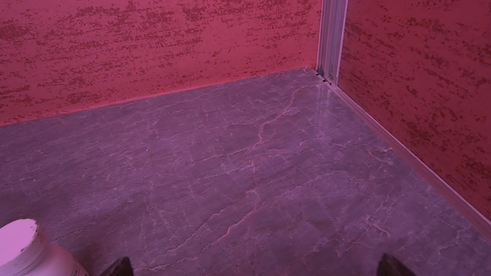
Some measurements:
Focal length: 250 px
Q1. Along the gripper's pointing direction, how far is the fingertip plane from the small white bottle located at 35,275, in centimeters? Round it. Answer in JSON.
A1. {"estimate_cm": 4}

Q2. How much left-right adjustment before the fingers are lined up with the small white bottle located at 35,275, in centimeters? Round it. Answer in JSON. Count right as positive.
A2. {"right_cm": -14}

